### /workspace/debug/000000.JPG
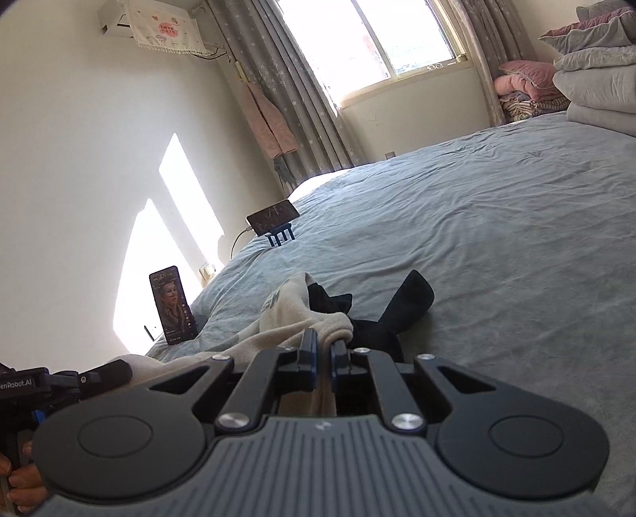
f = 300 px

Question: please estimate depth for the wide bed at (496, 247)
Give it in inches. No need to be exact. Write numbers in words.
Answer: Sixteen inches

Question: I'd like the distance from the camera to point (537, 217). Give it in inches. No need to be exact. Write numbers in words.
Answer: Sixteen inches

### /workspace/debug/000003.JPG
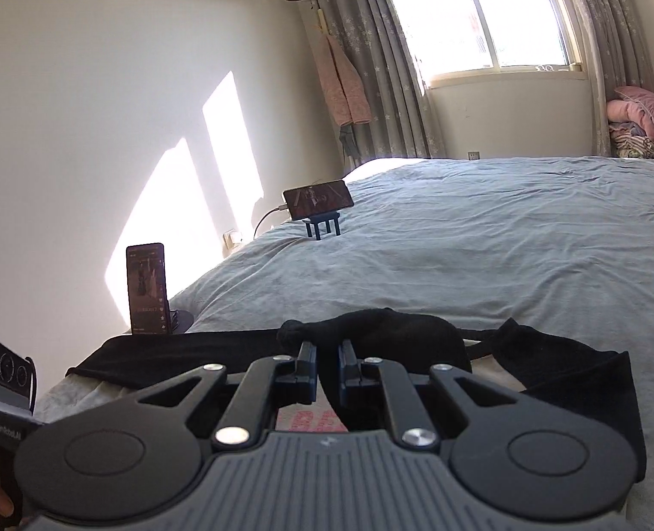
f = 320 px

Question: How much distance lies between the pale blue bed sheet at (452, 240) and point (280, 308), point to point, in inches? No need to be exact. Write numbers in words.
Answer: Thirteen inches

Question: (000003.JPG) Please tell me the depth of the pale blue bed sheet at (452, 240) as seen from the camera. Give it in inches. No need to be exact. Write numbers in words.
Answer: Twenty-one inches

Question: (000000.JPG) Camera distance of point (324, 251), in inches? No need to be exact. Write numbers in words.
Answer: Twenty-eight inches

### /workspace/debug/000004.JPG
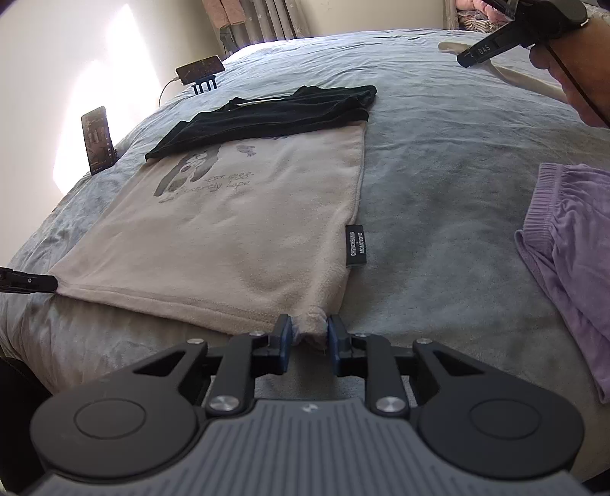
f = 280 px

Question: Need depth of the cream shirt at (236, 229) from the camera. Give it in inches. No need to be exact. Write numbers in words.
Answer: Nine inches

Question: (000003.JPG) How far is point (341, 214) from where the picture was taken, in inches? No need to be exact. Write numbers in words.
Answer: Thirty-four inches

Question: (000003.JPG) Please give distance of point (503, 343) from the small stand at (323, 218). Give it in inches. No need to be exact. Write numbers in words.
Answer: Twenty-one inches

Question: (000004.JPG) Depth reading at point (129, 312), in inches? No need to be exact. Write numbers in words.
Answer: Eight inches

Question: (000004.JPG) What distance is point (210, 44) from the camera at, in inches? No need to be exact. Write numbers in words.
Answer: Seventy-seven inches

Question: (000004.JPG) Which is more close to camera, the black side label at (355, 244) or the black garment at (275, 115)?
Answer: The black side label

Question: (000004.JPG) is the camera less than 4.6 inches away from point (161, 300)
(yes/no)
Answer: No

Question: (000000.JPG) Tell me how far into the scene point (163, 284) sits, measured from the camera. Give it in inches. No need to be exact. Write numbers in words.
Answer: Twenty-three inches

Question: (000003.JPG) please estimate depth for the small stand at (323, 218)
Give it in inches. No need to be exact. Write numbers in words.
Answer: Twenty-nine inches

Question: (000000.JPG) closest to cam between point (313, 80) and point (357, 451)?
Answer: Point (357, 451)

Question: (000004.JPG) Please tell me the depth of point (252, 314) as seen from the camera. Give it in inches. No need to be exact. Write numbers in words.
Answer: Seven inches

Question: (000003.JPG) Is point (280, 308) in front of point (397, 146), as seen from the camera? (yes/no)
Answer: Yes

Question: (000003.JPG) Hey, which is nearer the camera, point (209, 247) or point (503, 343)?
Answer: Point (503, 343)

